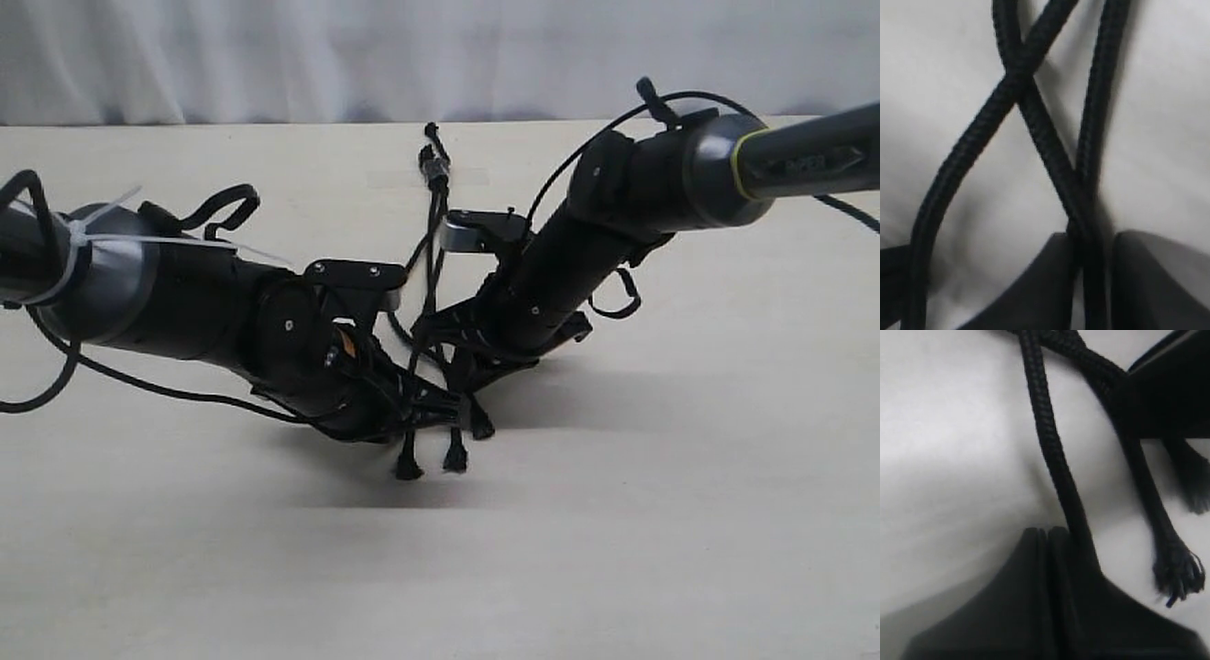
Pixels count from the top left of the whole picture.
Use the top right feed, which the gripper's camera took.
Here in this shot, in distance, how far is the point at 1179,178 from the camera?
11.3 cm

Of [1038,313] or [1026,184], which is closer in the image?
[1038,313]

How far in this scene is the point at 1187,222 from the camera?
0.113 metres

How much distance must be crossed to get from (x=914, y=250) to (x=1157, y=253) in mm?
73

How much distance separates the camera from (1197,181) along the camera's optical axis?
0.362 feet

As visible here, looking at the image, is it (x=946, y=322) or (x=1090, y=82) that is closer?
(x=1090, y=82)

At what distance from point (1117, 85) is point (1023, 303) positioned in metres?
0.062

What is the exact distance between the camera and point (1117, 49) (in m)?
0.106

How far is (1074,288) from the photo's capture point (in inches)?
4.50

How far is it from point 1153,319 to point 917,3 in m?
0.115

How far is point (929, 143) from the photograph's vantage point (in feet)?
0.484

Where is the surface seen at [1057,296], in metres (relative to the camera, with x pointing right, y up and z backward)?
(0.003, -0.025, -0.085)

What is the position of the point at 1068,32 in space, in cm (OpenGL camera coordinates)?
(0.6, 3.6, -11.9)

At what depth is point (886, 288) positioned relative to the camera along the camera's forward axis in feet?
0.462

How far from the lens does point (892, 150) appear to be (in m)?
0.155

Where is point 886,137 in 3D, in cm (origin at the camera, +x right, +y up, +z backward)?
(-5.3, 0.9, -15.5)

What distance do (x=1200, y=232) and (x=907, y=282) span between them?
92mm

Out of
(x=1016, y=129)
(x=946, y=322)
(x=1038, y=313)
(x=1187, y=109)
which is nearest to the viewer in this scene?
(x=1038, y=313)

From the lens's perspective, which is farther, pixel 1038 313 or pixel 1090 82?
pixel 1090 82

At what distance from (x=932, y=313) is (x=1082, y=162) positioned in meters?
0.085

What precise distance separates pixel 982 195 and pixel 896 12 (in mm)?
63

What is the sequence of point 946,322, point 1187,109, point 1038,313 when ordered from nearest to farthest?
1. point 1038,313
2. point 1187,109
3. point 946,322

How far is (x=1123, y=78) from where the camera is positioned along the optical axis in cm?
11.5
